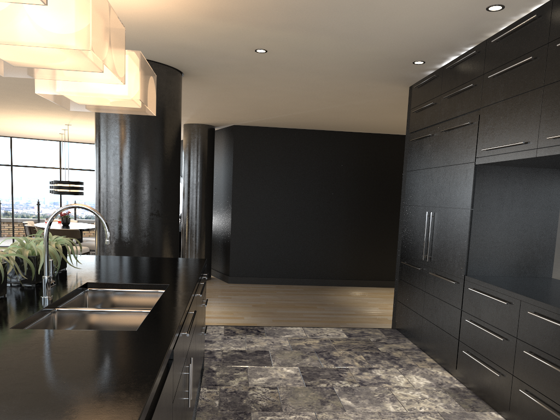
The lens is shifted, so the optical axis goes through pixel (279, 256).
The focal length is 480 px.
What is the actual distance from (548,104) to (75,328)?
2.73m

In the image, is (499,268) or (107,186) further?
(107,186)

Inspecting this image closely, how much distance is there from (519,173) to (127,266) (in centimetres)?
286

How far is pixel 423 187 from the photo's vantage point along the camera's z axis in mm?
4459

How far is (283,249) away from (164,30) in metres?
5.29

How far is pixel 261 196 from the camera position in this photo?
839cm

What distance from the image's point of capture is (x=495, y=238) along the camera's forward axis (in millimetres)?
3598

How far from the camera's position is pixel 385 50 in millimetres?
3812

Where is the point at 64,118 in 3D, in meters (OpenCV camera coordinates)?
(-3.75, -2.39, 8.40)

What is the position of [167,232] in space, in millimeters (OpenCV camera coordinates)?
(-1110, -238, 4769)

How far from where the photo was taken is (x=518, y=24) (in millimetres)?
3029

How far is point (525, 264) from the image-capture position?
3.65 meters

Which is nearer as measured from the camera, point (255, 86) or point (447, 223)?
point (447, 223)

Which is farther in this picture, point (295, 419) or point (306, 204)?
point (306, 204)

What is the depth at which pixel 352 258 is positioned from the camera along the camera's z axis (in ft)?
28.5

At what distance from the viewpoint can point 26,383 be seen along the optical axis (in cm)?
120

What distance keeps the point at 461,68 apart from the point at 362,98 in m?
1.92

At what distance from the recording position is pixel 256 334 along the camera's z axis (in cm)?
468

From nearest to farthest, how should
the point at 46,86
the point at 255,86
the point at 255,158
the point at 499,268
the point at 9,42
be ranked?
the point at 9,42 → the point at 46,86 → the point at 499,268 → the point at 255,86 → the point at 255,158

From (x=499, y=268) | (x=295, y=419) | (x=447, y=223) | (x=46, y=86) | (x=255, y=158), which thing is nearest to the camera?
(x=46, y=86)

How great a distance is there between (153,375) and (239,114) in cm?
630

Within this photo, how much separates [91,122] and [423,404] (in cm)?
782

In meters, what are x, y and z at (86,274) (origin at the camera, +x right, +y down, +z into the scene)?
(-1.09, 0.11, 2.73)
